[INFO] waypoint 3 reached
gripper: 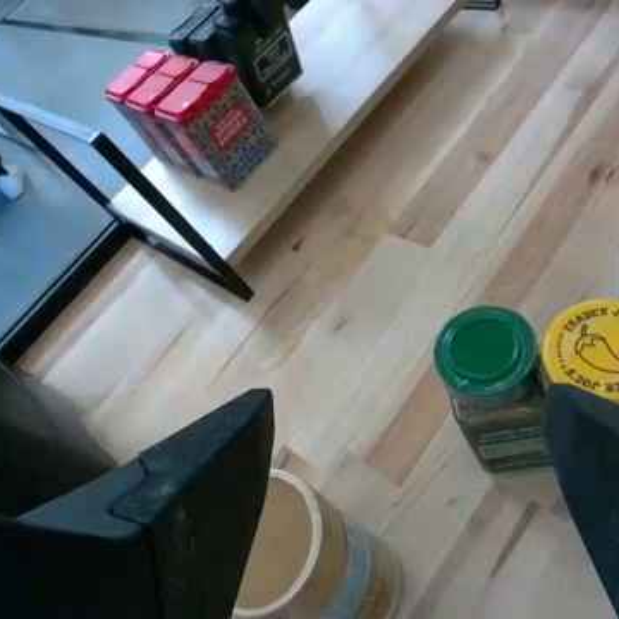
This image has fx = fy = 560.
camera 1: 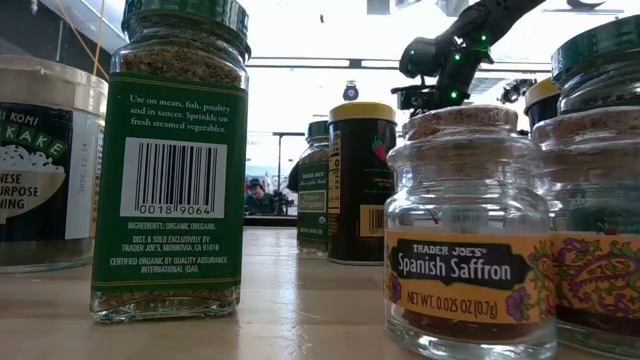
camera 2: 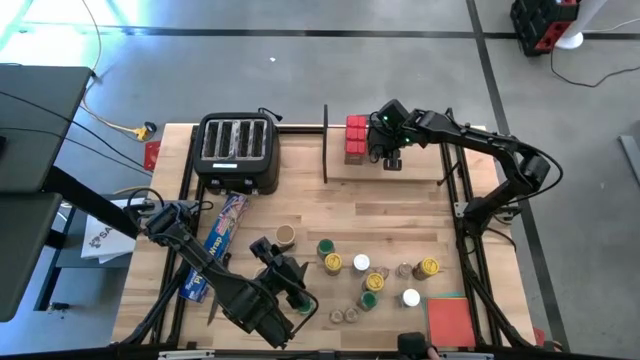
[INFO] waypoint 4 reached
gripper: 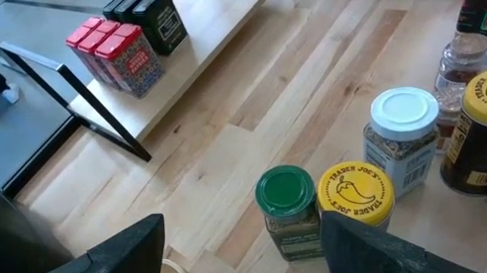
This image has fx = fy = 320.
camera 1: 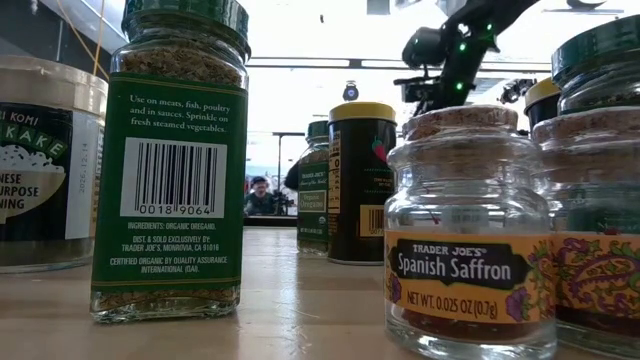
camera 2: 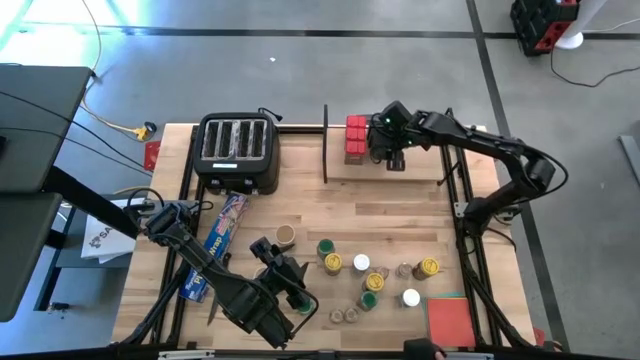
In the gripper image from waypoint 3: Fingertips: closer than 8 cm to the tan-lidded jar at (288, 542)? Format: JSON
{"estimate": false}
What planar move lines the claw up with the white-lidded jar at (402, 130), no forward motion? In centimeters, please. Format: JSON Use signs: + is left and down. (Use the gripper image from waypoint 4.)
{"left_cm": -13.1, "down_cm": -0.4}
